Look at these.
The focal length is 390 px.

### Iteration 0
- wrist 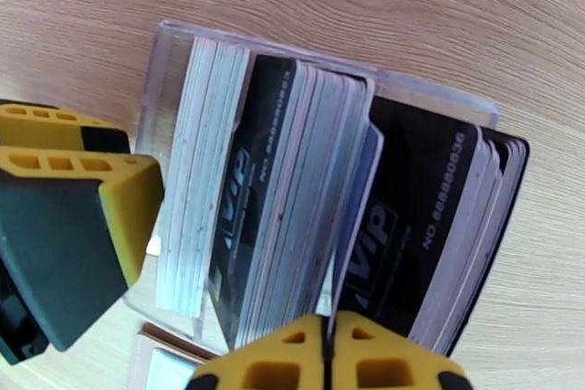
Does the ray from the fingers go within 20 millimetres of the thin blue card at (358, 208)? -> no
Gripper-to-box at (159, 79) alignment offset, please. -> Shift 72 millimetres to the left and 37 millimetres up.

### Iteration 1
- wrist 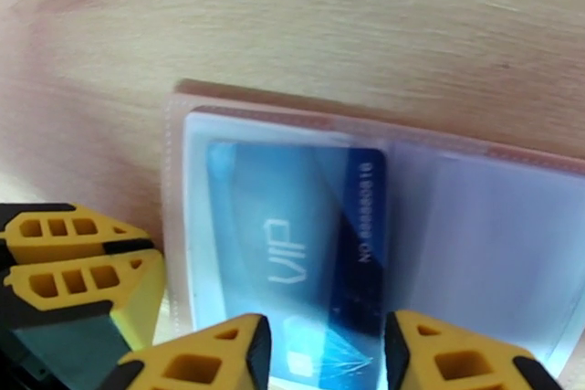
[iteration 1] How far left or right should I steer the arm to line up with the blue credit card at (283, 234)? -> Approximately 14 millimetres to the left.
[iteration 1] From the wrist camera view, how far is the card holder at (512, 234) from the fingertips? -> 55 millimetres away.

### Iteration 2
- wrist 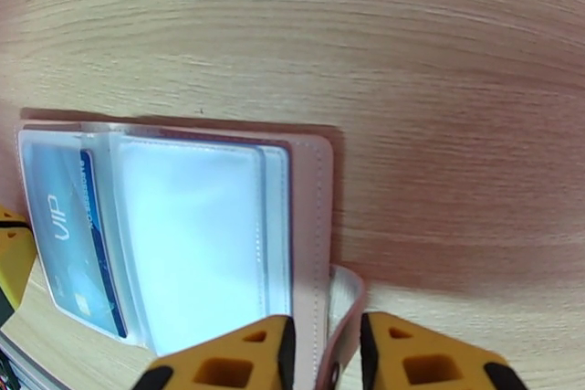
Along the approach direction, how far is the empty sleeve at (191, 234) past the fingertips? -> That'd be 36 millimetres.
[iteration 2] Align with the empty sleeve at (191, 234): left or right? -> Left!
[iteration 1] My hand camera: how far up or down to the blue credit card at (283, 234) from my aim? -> About 12 millimetres up.
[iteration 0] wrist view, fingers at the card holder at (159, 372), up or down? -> Head down to aim at the card holder at (159, 372).
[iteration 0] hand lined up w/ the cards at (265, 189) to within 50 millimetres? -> yes
